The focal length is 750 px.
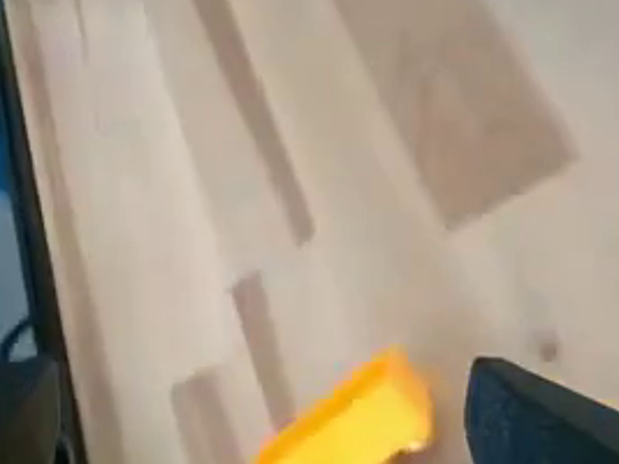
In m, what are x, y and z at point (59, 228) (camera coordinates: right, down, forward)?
(-0.131, -0.002, 0.379)

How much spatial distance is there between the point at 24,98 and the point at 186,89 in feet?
0.438

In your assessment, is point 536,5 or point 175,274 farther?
point 175,274

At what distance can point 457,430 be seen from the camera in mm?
244

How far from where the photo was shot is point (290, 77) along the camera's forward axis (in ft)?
1.043

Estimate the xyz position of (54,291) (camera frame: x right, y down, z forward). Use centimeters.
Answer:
(-13.0, 3.0, 36.8)

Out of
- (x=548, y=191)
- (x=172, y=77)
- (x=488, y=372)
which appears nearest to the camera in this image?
(x=488, y=372)

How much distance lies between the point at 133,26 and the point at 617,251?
0.260 m

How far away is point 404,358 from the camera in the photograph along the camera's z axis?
25.6cm

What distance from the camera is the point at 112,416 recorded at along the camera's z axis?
0.326m

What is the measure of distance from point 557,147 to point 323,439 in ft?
0.385

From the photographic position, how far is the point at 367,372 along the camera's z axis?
0.820 ft

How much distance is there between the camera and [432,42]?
285 mm

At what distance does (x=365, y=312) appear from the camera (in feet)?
0.893

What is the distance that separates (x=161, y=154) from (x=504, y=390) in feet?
0.898

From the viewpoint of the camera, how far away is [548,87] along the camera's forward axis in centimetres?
25.8

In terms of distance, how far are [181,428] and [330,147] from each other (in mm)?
129

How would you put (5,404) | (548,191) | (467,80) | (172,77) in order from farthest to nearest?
(172,77), (467,80), (548,191), (5,404)

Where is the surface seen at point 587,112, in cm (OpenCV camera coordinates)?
(8.4, -3.6, 24.9)

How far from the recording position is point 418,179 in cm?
27.4

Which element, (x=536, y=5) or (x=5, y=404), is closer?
(x=5, y=404)

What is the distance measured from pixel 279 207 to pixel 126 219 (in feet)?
0.291

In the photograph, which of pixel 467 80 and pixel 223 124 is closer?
pixel 467 80
